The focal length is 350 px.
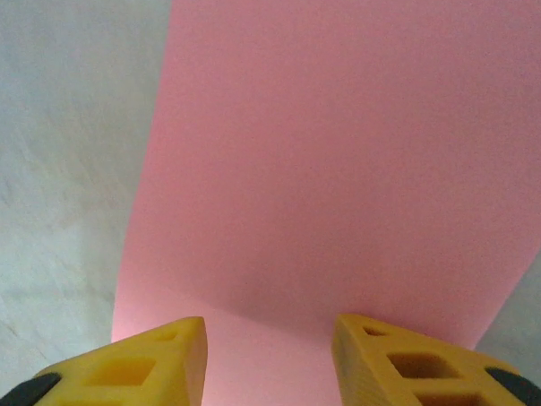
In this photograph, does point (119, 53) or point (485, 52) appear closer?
point (485, 52)

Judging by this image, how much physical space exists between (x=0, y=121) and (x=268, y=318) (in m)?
0.126

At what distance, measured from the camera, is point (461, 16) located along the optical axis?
0.223 ft

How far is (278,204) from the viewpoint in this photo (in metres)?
0.092

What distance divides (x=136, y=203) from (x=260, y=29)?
2.60 inches

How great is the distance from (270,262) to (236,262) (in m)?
0.011

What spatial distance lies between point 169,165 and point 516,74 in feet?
0.282

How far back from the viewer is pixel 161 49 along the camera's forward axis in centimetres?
9.6

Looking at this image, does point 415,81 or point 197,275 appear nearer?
point 415,81

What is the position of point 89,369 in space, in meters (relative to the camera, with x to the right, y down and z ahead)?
(-0.034, 0.031, 0.065)

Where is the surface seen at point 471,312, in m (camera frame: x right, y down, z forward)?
(0.045, 0.024, 0.079)

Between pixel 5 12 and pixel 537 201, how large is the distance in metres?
0.165

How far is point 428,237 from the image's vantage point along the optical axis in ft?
0.258

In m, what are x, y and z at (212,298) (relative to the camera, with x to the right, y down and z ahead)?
(-0.018, 0.030, 0.109)

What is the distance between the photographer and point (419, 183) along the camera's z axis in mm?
78

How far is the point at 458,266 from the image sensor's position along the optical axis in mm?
78

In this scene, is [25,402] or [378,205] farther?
[378,205]

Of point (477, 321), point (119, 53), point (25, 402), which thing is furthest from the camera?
point (119, 53)

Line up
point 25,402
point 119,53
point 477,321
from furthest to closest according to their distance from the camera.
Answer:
point 119,53 → point 477,321 → point 25,402

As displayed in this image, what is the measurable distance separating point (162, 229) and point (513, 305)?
95 millimetres

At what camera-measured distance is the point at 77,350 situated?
0.486 ft

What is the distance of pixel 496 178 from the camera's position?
0.072 meters

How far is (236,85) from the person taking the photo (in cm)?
8.9
